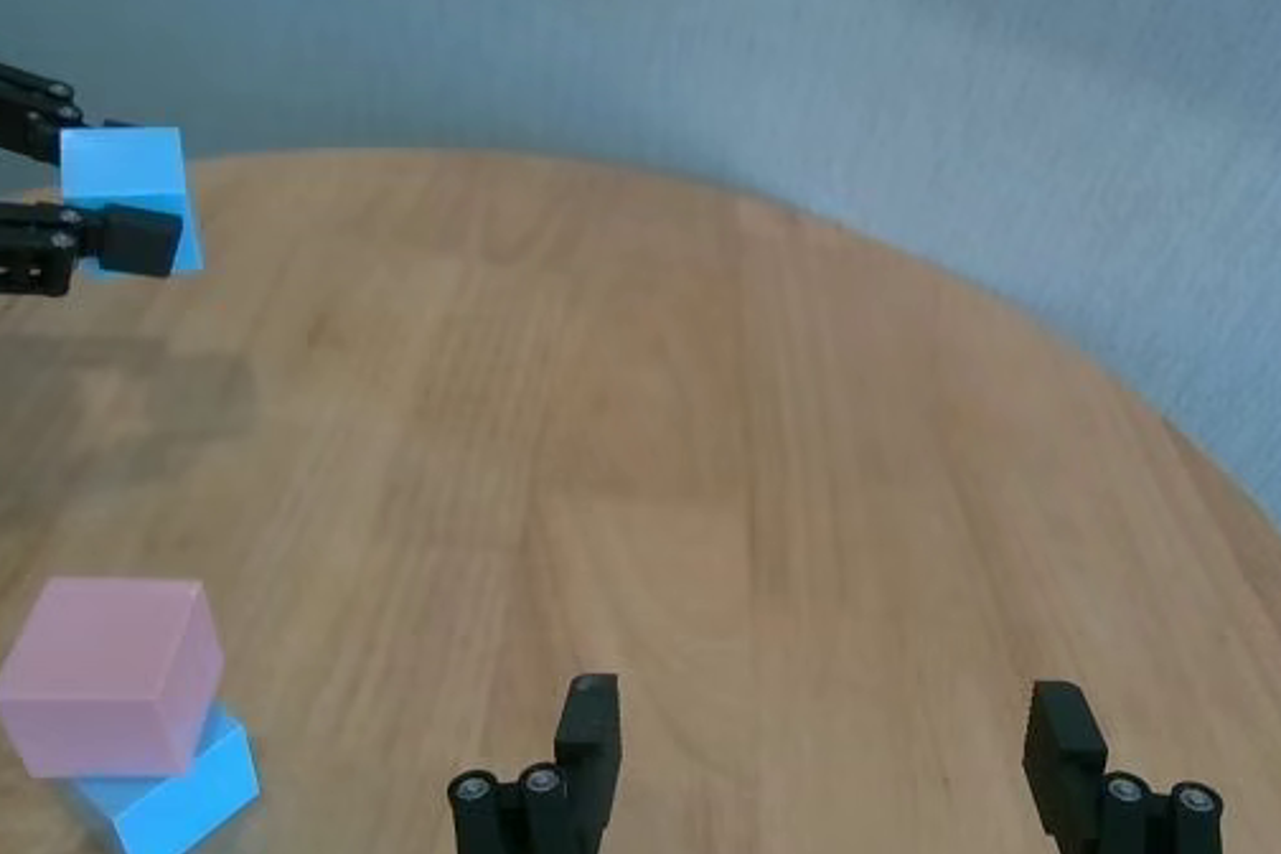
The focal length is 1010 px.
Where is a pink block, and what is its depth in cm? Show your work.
Position in the image: (110, 674)
Edge pixels: (106, 578), (106, 779)
Size in pixels = 779 - 578 = 201 px
Actual size ~ 4.1 cm
Depth = focal length * actual size / size in pixels = 1010 * 4.1 / 201 = 20.6 cm
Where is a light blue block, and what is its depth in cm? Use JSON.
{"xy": [166, 799], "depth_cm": 21.5}
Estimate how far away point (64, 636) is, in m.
0.201
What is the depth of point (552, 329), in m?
0.413
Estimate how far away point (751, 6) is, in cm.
49.5
